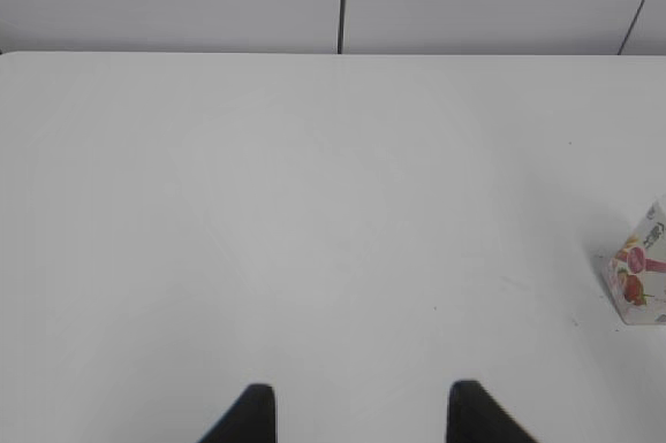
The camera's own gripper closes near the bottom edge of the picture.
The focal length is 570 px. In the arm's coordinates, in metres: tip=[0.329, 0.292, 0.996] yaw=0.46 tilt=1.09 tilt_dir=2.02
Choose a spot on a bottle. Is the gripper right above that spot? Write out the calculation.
Bottle: pixel (661, 270)
Spot straight below the gripper: below the image
Offset right in the image: about 0.212 m
Offset up in the image: about 0.198 m
Image right, in the arm's axes = (cos(yaw), sin(yaw)) = (cos(0.46), sin(0.46)) = (0.896, 0.444)
Image up, in the arm's axes = (-sin(yaw), cos(yaw)) = (-0.444, 0.896)
Move = offset right * image right + offset up * image up = 0.212 * (0.896, 0.444) + 0.198 * (-0.444, 0.896) = (0.102, 0.272) m
Goal = tip + move = (0.329, 0.292) + (0.102, 0.272) = (0.431, 0.564) m
Distance to move = sqrt(0.102^2 + 0.272^2) = 0.290 m
Lined up (within 0.02 m)? 0.290 >= 0.02, so no
